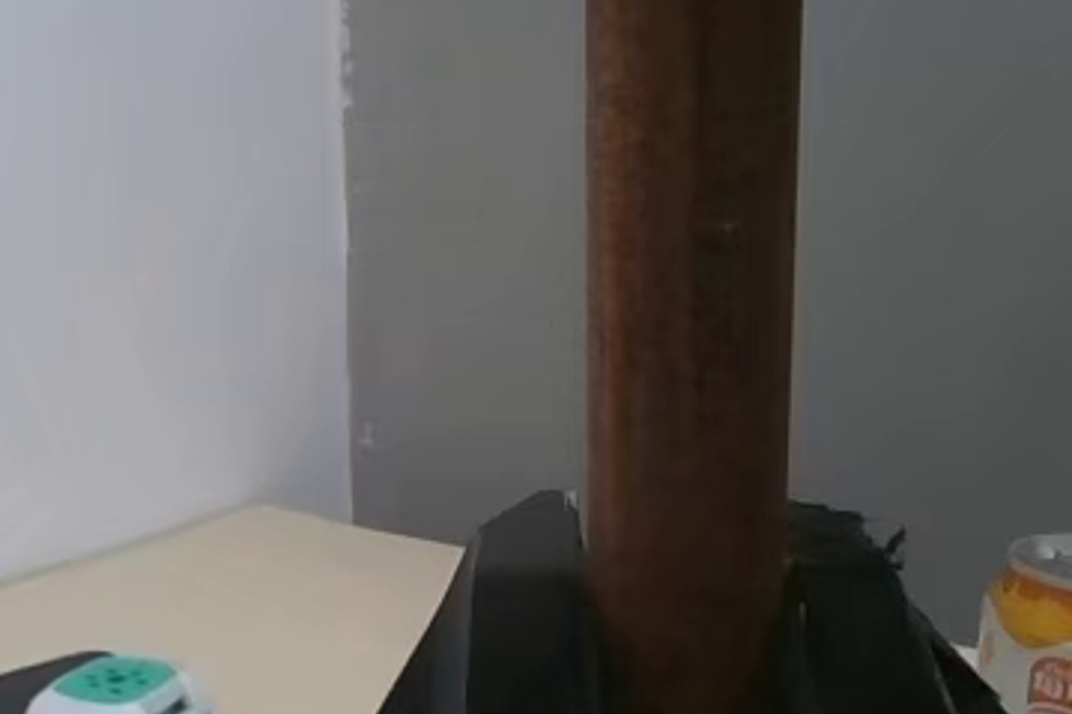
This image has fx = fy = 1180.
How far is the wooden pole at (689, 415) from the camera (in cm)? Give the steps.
Actual size ~ 1.2 cm
Edge pixels: (589, 415), (786, 415)
Size in pixels = 786 - 589 = 197 px
Distance from the camera = focal length * actual size / size in pixels = 1180 * 1.2 / 197 = 7.2 cm
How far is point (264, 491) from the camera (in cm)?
85.4
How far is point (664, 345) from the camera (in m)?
0.069
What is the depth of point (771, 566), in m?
0.071
